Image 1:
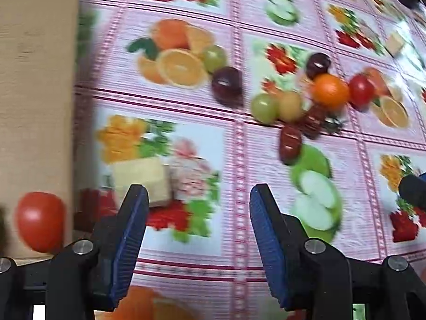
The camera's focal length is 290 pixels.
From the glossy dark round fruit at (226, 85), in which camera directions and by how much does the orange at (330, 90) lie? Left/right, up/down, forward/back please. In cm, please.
right: 9.4, then down: 0.1, then forward: 1.0
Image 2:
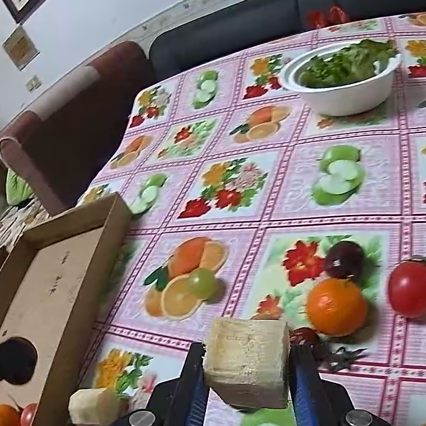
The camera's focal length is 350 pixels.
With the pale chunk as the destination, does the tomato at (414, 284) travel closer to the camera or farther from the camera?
closer
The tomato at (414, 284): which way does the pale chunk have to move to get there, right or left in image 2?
right
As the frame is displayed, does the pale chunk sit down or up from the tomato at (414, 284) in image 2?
down
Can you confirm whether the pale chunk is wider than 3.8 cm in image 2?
no
